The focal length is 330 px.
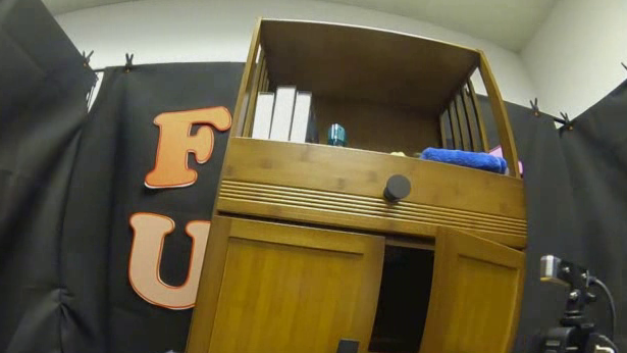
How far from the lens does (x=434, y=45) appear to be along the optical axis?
78.6cm

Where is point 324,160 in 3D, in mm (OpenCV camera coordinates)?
(20, -31, 554)

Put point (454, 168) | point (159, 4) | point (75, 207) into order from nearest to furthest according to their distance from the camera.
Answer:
1. point (454, 168)
2. point (75, 207)
3. point (159, 4)

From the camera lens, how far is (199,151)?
3.204ft

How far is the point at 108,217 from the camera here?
0.930 m

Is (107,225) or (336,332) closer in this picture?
(336,332)

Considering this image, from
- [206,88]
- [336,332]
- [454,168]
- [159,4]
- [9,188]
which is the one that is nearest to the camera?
[336,332]

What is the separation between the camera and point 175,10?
7.019 feet

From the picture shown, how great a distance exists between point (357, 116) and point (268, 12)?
5.468 ft

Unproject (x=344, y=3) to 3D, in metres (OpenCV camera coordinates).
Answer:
(0.347, -1.591, 2.333)

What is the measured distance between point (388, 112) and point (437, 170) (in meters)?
0.542

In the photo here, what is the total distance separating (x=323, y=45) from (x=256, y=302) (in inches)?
29.59

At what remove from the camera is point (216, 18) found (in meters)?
2.110

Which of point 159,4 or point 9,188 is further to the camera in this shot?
point 159,4

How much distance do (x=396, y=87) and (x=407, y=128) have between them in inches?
6.11

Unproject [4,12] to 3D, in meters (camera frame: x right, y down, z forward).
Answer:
(-0.807, -0.608, 0.506)

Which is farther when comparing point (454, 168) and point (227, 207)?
point (454, 168)

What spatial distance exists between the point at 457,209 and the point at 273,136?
38.3 centimetres

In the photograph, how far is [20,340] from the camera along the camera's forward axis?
1.793 feet

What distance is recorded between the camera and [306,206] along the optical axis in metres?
0.515

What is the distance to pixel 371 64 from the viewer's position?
897 mm

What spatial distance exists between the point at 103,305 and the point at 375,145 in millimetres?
1082

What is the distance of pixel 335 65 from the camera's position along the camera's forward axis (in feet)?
3.003
